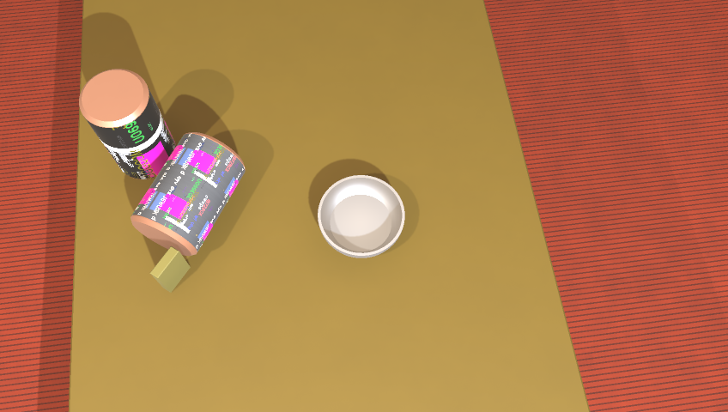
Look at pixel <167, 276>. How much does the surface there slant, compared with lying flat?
90°
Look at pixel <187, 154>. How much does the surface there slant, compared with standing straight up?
76°
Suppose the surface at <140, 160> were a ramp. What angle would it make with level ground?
90°
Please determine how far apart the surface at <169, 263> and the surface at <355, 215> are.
20.0 cm
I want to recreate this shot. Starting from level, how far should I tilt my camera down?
67°
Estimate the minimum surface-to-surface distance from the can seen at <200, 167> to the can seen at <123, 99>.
1.3 cm
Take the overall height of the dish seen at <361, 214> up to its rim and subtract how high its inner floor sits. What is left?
2.3 cm
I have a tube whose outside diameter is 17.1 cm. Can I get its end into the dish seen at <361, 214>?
no
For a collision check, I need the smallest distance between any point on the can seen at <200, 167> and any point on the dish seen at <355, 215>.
8.7 cm
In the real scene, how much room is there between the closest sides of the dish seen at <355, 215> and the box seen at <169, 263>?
14.0 cm
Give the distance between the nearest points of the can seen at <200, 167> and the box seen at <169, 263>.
0.5 cm
